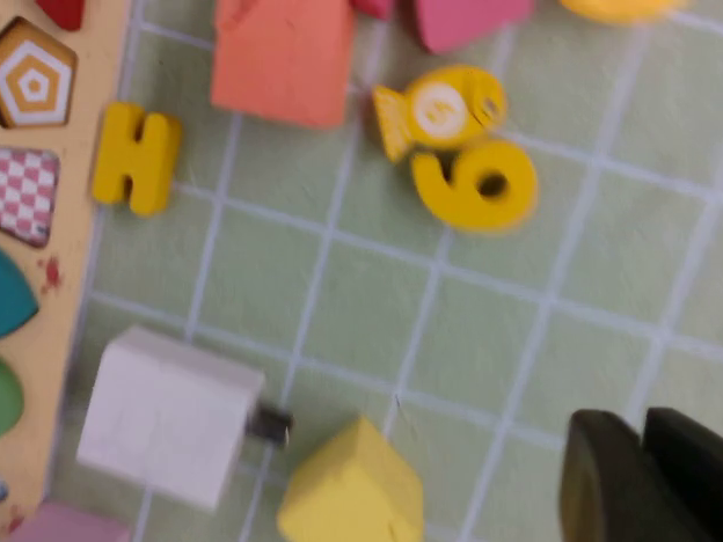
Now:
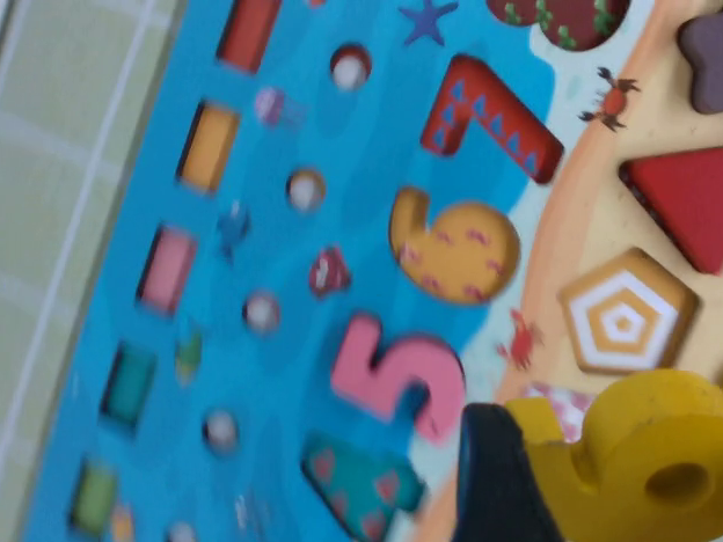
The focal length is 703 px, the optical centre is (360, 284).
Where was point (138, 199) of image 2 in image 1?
out of view
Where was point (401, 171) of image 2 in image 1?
out of view
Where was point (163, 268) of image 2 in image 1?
out of view
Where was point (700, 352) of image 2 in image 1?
[95, 101]
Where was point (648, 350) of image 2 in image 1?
[57, 105]
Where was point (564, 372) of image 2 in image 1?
[0, 135]
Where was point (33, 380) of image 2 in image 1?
out of view
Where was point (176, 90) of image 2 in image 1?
out of view
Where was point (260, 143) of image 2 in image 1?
out of view
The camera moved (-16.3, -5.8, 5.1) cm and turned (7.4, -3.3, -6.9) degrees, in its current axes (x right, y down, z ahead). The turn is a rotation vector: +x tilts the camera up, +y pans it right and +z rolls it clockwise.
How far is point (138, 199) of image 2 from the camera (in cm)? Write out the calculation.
Match in image 1: out of view, so can't triangulate
Estimated depth ≈ 22.0 cm
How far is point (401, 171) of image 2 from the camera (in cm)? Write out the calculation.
Match in image 1: out of view, so can't triangulate
Estimated depth ≈ 20.6 cm
